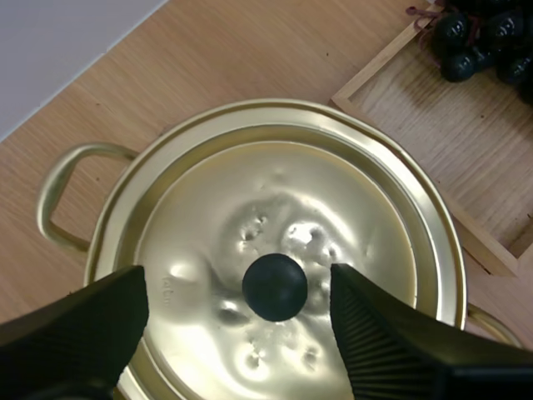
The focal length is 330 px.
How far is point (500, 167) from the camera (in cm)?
22.1
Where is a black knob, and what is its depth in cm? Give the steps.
Pixel: (275, 287)
Edge pixels: (251, 263), (299, 311)
Size in pixels = √((299 − 251)² + (311 − 263)²) = 68 px
Actual size ≈ 2.5 cm
Distance from the camera = focal length × actual size ÷ size in pixels = 330 × 2.5 ÷ 68 = 12.1 cm
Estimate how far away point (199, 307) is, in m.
0.144
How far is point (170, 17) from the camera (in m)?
0.242
